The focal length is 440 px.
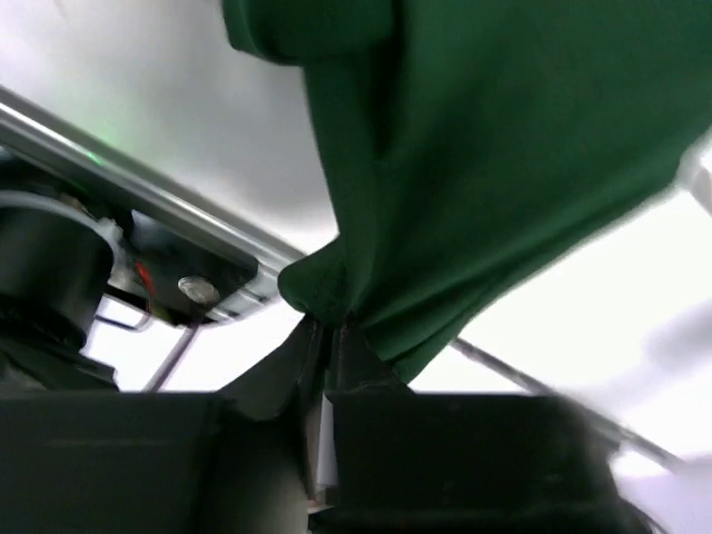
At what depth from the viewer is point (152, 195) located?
0.209 meters

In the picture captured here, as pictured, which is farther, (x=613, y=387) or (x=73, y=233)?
(x=613, y=387)

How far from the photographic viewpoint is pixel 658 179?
20.1 centimetres

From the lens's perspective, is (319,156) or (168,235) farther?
(168,235)

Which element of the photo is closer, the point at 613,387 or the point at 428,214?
the point at 428,214

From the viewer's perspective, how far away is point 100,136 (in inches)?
7.16

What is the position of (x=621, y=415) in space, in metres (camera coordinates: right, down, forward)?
(0.317, 0.167, 0.500)

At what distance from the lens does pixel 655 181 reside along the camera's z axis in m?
0.203

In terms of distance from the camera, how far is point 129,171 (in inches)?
7.77

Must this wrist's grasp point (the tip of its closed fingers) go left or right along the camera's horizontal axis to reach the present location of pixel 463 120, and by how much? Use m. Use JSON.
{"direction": "right", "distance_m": 0.052}

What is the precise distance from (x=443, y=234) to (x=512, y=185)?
3.8 centimetres

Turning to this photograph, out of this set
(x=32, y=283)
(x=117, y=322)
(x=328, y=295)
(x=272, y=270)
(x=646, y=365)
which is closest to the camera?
(x=328, y=295)

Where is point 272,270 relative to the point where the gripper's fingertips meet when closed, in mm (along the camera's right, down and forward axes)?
(-39, -17, 110)

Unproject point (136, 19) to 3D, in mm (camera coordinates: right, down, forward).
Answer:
(-71, -84, 145)

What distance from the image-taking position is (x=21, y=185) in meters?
0.185

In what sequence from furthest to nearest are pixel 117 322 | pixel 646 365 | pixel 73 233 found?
pixel 646 365 → pixel 117 322 → pixel 73 233

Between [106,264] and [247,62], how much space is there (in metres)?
0.116

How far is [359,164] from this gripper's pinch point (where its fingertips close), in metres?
0.068

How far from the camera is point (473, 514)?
0.096 feet

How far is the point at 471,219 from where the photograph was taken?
0.202m

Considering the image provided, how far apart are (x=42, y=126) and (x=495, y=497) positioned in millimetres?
214

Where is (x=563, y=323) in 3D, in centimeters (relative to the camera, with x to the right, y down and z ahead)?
(15.9, 3.8, 32.0)

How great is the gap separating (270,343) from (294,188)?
0.519 feet

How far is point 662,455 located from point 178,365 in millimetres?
714

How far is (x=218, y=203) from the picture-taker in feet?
0.705

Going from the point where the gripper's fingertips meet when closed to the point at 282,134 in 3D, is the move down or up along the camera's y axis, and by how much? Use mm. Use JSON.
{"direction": "up", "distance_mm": 74}

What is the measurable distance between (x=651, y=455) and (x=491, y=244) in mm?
655
